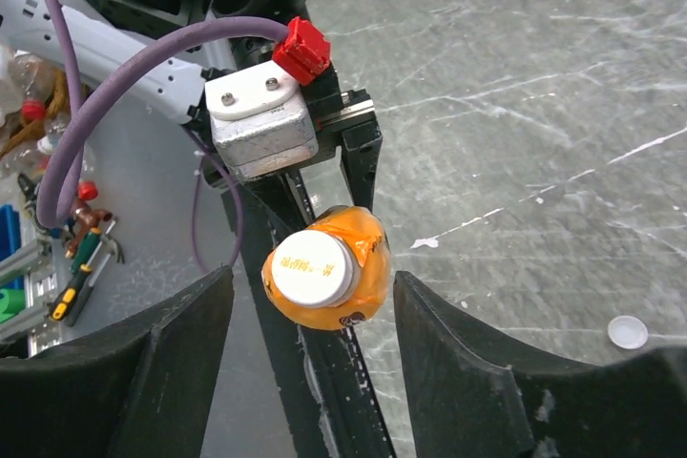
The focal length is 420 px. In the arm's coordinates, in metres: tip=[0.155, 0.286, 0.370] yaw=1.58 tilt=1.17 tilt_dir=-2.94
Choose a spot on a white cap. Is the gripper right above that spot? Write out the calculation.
White cap: at (312, 267)
Spot straight below the gripper: (326, 283)
Error right in the picture ≈ -0.005 m
Error up in the picture ≈ 0.007 m
Picture right, in the arm's axes = (cos(yaw), sin(yaw)) = (cos(1.58), sin(1.58)) = (-0.009, 1.000)
Picture up, in the arm's axes = (-sin(yaw), cos(yaw)) = (-1.000, -0.009)
Move = error right × picture right + error up × picture up = -0.005 × (-0.009, 1.000) + 0.007 × (-1.000, -0.009) = (-0.007, -0.005) m
Goal = tip + move = (0.155, 0.286) + (-0.007, -0.005) = (0.148, 0.281) m
Length of the move = √((-0.007)² + (-0.005)²) = 0.009 m
Lined up (within 0.02 m)? 0.009 < 0.02, so yes
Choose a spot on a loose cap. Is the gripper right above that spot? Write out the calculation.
Loose cap: at (628, 331)
Spot straight below the gripper: (326, 283)
Error right in the picture ≈ 0.165 m
Error up in the picture ≈ -0.015 m
Picture right, in the arm's axes = (cos(yaw), sin(yaw)) = (cos(1.58), sin(1.58)) = (-0.009, 1.000)
Picture up, in the arm's axes = (-sin(yaw), cos(yaw)) = (-1.000, -0.009)
Move = error right × picture right + error up × picture up = 0.165 × (-0.009, 1.000) + (-0.015) × (-1.000, -0.009) = (0.014, 0.165) m
Goal = tip + move = (0.155, 0.286) + (0.014, 0.165) = (0.169, 0.451) m
Length of the move = √(0.014² + 0.165²) = 0.166 m
Lined up (within 0.02 m)? 0.166 ≥ 0.02, so no
